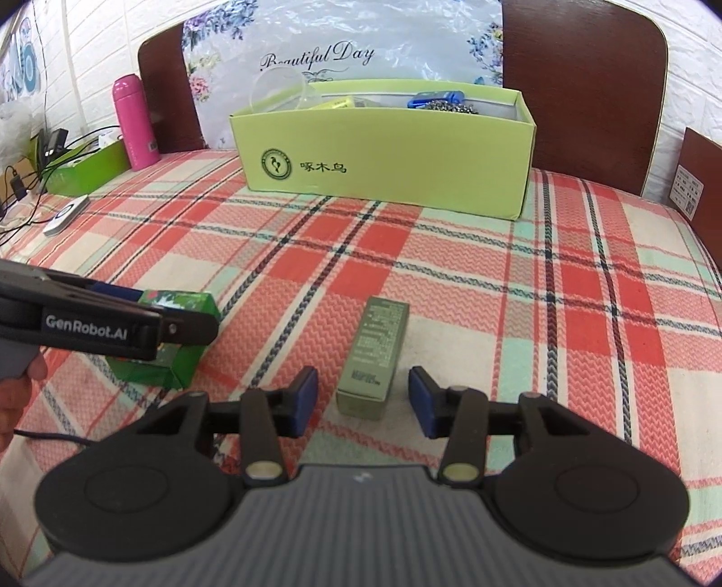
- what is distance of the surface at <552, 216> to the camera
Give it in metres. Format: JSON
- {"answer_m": 0.264}
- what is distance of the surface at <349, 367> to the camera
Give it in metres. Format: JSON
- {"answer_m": 0.136}
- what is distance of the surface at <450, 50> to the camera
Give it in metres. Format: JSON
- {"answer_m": 0.303}
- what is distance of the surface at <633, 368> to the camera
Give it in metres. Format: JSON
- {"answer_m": 0.151}
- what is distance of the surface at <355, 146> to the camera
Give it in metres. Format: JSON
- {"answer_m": 0.265}
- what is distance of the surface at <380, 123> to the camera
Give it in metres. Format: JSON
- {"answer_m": 0.242}
